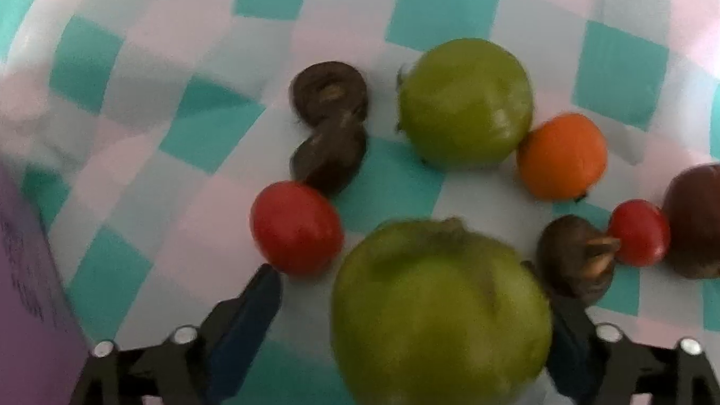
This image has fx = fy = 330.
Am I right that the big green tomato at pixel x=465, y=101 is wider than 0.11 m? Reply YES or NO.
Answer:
NO.
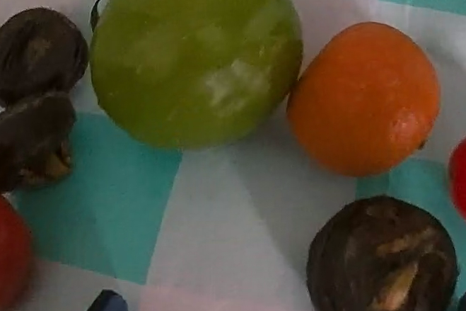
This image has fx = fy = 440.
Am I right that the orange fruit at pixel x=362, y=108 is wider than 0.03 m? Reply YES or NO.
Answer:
YES.
